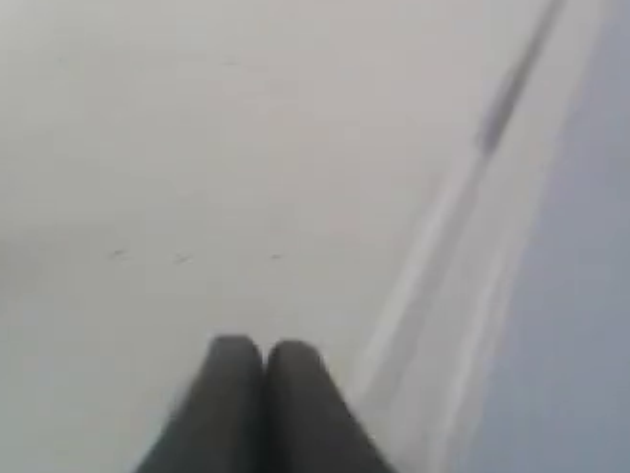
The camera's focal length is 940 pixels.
Find out if pixel 535,355 is farther than 1000 mm from the camera -> no
How far does the camera sit from pixel 303,253? [mm] Just the number. -> 454
How much distance separates the camera from pixel 190,280? [mm] Just the number. -> 425
distance pixel 236,221 and pixel 481,290
[mm] Just the number. -> 124
Camera-to-pixel 282,221 range? [mm] Just the number. -> 464
Tell me how far into the scene pixel 236,221 sits, measured from the camera. [mm] Just the number. -> 455
Taking depth into account, what's the distance between pixel 303,253 and pixel 215,269? [mm] Just the number. -> 46
